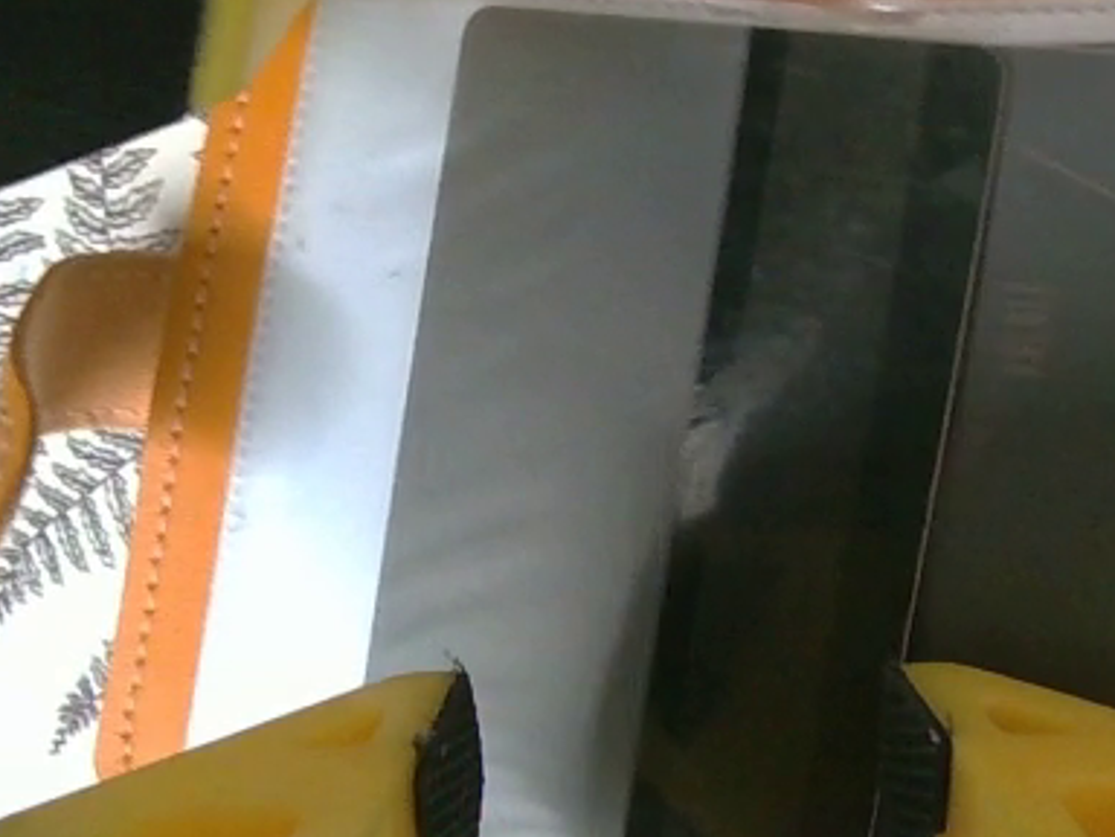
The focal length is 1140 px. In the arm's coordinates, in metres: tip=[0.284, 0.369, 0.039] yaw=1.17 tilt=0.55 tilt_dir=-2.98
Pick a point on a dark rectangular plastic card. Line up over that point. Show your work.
Dark rectangular plastic card: at (820, 463)
Going straight down, the gripper lands at: (723, 672)
Offset right in the image ≈ 0.009 m
Offset up in the image ≈ 0.019 m
Image right, in the arm's axes = (cos(yaw), sin(yaw)) = (cos(1.17), sin(1.17)) = (0.390, 0.921)
Image up, in the arm's axes = (-sin(yaw), cos(yaw)) = (-0.921, 0.390)
Move = offset right × image right + offset up × image up = 0.009 × (0.390, 0.921) + 0.019 × (-0.921, 0.390) = (-0.014, 0.016) m
Goal = tip + move = (0.284, 0.369) + (-0.014, 0.016) = (0.270, 0.385) m
Distance to move = √((-0.014)² + 0.016²) = 0.021 m
Lined up before the move (within 0.02 m)? 0.021 ≥ 0.02, so no
